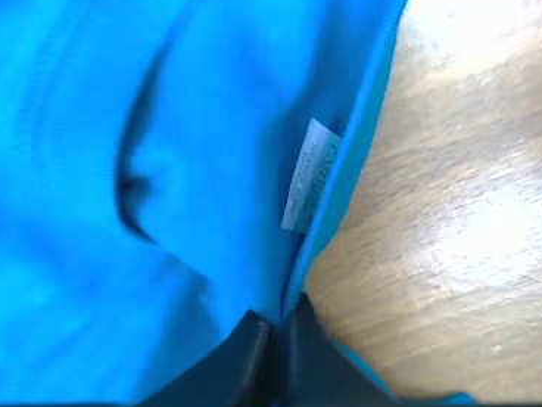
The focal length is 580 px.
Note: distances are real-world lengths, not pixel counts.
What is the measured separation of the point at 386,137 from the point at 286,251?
4.0cm

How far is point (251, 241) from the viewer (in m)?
0.148

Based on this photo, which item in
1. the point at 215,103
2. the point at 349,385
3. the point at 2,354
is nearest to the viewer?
the point at 349,385

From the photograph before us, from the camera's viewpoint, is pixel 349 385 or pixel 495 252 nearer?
pixel 349 385

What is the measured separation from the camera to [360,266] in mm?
160

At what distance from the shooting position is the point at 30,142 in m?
0.151

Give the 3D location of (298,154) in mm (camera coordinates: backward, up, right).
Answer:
(-149, 13, 7)

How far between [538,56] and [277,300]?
0.292ft

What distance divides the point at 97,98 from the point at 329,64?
2.30 inches

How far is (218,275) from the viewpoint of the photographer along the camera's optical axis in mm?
151

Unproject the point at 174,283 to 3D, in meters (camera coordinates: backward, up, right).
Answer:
(-0.161, -0.022, -0.026)

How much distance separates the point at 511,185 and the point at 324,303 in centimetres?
6.1

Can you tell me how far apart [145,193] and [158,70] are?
0.032 m

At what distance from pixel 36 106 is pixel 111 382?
0.080 m

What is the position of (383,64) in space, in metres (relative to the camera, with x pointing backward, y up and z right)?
(-0.139, 0.033, 0.027)

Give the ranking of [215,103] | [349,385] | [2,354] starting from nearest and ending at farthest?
1. [349,385]
2. [215,103]
3. [2,354]

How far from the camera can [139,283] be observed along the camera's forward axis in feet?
0.533

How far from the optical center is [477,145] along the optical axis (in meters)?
0.149

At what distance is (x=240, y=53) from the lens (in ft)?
0.474

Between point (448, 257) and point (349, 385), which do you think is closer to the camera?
point (349, 385)

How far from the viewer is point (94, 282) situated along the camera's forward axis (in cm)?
16.4

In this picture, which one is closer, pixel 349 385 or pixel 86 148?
pixel 349 385

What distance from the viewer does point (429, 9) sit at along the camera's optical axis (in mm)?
143
